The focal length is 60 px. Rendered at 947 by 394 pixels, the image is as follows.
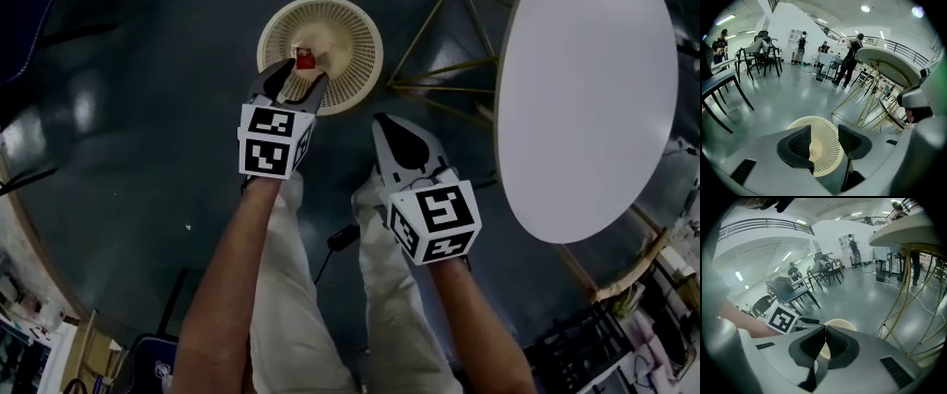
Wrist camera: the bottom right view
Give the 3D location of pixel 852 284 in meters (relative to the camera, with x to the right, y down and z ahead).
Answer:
(0.697, -0.317, 1.409)

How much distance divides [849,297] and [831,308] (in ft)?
1.320

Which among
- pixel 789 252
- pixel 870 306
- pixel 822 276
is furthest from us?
pixel 789 252

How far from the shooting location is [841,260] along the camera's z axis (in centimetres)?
360.2

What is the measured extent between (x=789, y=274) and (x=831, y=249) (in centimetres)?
322.0

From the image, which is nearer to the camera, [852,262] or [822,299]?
[822,299]

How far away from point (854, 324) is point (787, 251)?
5.280m

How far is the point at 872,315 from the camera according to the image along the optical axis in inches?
23.06

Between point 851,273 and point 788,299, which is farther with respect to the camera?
point 851,273

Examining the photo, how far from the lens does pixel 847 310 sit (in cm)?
81.6

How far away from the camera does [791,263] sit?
2.161 m

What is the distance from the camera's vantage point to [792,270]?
7.382ft

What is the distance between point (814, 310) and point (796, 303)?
88.4cm

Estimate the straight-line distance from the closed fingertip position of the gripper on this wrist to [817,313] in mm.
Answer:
941

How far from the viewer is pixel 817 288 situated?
208.0cm

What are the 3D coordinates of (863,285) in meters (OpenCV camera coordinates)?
(0.871, -0.257, 1.195)

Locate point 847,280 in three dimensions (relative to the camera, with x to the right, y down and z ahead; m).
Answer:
(0.708, -0.502, 1.709)

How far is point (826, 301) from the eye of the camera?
3.944 feet

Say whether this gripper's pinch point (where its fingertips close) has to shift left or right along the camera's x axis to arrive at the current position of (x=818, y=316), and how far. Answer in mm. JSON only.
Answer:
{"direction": "left", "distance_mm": 107}

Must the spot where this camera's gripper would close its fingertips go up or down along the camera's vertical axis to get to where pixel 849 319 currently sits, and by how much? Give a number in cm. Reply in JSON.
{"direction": "down", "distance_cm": 24.9}

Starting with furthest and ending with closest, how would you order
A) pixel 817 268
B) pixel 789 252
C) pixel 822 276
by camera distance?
pixel 789 252, pixel 822 276, pixel 817 268

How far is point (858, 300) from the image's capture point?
0.894m

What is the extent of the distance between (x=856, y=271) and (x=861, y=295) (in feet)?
5.694

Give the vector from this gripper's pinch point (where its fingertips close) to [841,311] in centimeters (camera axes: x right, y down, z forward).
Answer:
(24.7, 17.5, 74.5)

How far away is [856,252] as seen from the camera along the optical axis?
250.5 centimetres

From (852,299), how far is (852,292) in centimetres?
24.9

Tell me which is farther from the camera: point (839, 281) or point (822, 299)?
point (839, 281)
